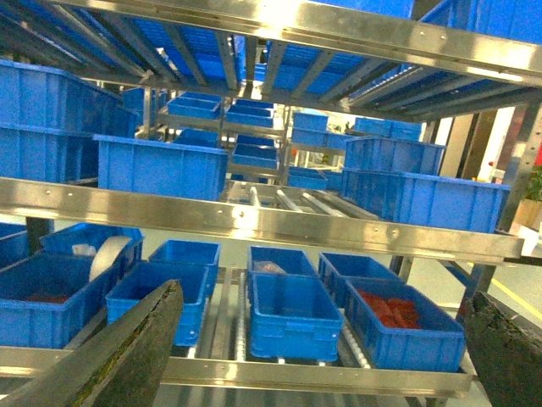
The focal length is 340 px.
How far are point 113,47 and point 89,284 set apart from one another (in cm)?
90.6

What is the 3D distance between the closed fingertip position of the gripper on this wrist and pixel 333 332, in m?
1.237

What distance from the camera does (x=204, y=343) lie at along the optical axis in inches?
51.60

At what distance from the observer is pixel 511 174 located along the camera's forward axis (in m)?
1.176

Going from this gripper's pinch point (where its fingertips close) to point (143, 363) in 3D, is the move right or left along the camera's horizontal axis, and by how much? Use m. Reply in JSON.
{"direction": "left", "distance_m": 0.042}

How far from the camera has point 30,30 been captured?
1233mm

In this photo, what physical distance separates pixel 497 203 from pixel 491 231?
93mm

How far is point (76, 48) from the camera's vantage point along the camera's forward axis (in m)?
1.334

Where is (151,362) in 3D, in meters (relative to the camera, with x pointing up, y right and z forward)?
(-0.039, -0.032, 0.086)

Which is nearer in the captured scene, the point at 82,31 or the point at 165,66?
the point at 82,31

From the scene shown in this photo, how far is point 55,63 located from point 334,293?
1744mm

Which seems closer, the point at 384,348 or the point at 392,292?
the point at 384,348

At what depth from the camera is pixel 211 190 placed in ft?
3.273

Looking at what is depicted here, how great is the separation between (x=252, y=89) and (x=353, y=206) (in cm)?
88.0

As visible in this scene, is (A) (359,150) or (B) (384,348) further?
(A) (359,150)

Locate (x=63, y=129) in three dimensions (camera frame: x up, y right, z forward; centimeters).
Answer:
(22.5, -59.5, 93.4)

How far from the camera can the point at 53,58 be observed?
1.508 metres

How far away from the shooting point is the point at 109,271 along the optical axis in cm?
141.5

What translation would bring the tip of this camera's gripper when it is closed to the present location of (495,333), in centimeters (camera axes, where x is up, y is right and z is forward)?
(-0.7, 4.3, -2.0)

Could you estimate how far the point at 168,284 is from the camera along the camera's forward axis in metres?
0.099

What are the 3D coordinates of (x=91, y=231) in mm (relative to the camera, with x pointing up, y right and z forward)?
(-102, -881, 1586)

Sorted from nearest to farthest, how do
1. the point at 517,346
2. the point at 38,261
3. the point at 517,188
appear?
the point at 517,346, the point at 517,188, the point at 38,261

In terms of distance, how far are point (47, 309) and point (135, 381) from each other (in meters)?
1.212

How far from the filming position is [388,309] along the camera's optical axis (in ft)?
5.140

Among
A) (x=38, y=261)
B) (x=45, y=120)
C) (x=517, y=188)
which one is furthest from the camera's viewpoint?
(x=38, y=261)

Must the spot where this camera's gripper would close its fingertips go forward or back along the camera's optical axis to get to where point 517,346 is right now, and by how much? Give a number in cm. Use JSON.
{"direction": "back", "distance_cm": 2.7}

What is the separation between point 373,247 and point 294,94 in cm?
100.6
